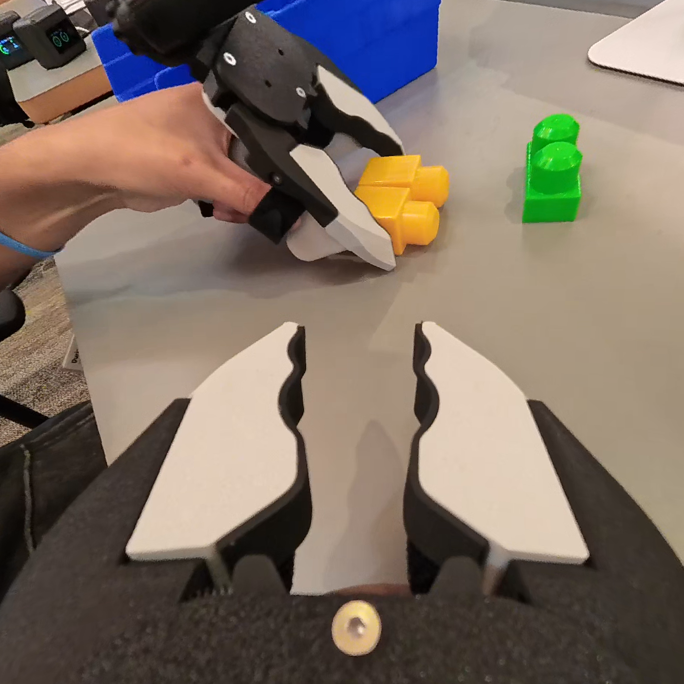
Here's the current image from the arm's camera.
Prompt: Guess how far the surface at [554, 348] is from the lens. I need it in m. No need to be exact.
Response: 0.20 meters

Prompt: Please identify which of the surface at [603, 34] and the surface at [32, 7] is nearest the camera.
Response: The surface at [603, 34]

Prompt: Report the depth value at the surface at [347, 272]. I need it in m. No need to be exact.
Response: 0.27 meters

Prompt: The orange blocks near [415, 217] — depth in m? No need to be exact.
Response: 0.25 meters

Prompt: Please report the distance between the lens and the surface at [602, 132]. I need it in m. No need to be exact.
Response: 0.29 meters

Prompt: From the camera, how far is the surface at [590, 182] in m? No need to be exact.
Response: 0.26 meters

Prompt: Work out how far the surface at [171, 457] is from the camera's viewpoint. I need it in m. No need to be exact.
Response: 0.08 meters

